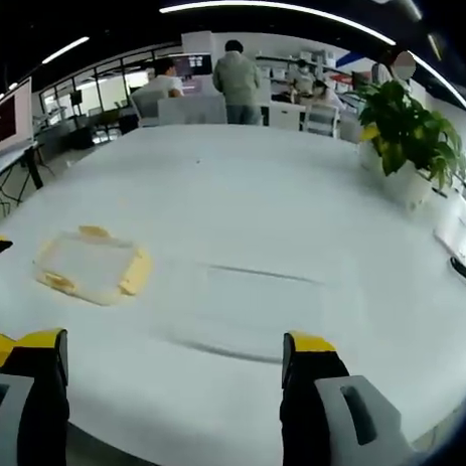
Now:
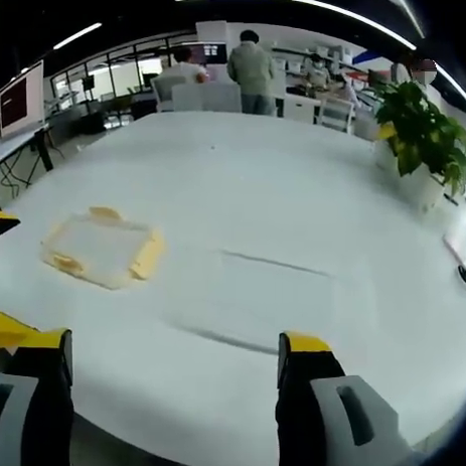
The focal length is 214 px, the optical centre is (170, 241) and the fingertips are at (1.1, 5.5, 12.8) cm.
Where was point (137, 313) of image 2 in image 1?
[128, 328]
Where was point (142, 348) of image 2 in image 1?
[135, 362]
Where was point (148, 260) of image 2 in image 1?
[137, 276]
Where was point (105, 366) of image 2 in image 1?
[101, 381]
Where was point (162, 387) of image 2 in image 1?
[157, 399]
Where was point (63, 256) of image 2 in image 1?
[55, 274]
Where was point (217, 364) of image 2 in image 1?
[211, 375]
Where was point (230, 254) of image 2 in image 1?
[217, 267]
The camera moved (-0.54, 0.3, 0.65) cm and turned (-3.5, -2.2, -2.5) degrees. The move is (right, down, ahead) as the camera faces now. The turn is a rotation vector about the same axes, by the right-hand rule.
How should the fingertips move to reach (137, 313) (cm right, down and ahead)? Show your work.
Same point in image 1: (128, 328)
Lens distortion: small
With the camera's turn undone = (128, 328) rotated by (3.5, 2.2, 2.5) degrees = (134, 311)
Shift in x = 134 - 137 = -3 px, too small to triangulate
Estimated depth: about 21.4 cm
Right of the camera: about -3.5 cm
Down from the camera: about 7.6 cm
From the fingertips = (right, down, depth) - fingertips = (-3.5, 7.6, 21.4) - (1.1, 5.5, 12.8) = (-4.6, 2.1, 8.6) cm
Between the fingers? no
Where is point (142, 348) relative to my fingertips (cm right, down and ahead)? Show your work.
Same point in image 1: (135, 362)
Lens distortion: too large to triangulate
Estimated depth: about 18.5 cm
Right of the camera: about -2.7 cm
Down from the camera: about 10.3 cm
From the fingertips = (right, down, depth) - fingertips = (-2.7, 10.3, 18.5) - (1.1, 5.5, 12.8) = (-3.8, 4.8, 5.7) cm
Between the fingers? no
